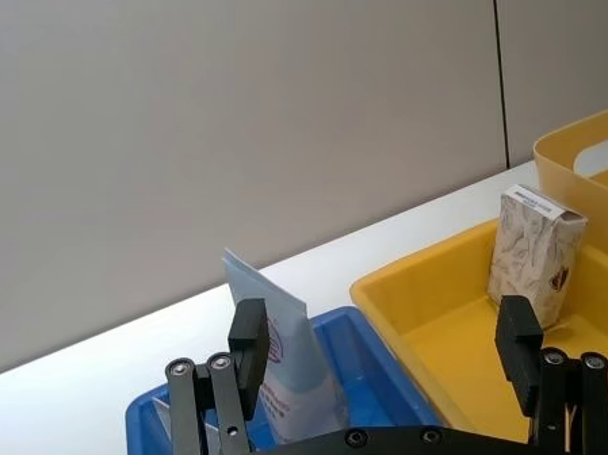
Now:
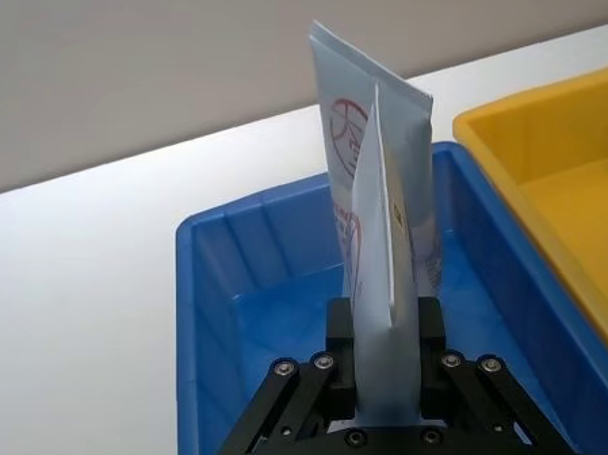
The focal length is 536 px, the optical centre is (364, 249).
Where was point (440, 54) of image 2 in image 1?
[344, 222]
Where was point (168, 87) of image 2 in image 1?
[109, 279]
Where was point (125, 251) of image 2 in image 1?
[74, 435]
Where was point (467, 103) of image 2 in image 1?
[369, 262]
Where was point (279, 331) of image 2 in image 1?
out of view
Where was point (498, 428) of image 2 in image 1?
on the gripper
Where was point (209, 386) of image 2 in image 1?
out of view
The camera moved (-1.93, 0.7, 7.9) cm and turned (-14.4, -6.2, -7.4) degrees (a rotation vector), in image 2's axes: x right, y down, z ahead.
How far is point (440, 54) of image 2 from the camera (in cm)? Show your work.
Match in image 1: (344, 222)
Lens distortion: small
With the camera's turn undone = (344, 222) rotated by (14.4, 6.2, 7.4) degrees = (416, 84)
Parallax in y = 84 − 54 = 30 px
Pixels from centre = 84 − 249 = -165 px
Depth = (focal length × move down − pixels from centre × move ahead) ÷ parallax = (536 × 0.7 − (-165) × 7.9) ÷ 30 = (375.2 − (-1303.5)) ÷ 30 = 1678.7 ÷ 30 = 56.0 cm
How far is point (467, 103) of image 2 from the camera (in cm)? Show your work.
Match in image 1: (369, 262)
Lens distortion: small
With the camera's turn undone = (369, 262) rotated by (14.4, 6.2, 7.4) degrees = (435, 129)
Parallax in x = 435 − 467 = -32 px
Pixels from centre = 435 − 364 = 71 px
Depth = (focal length × move right − pixels from centre × move ahead) ÷ parallax = (536 × (-1.93) − 71 × 7.9) ÷ (-32) = (-1034.48 − 560.9) ÷ (-32) = -1595.38 ÷ (-32) = 49.9 cm
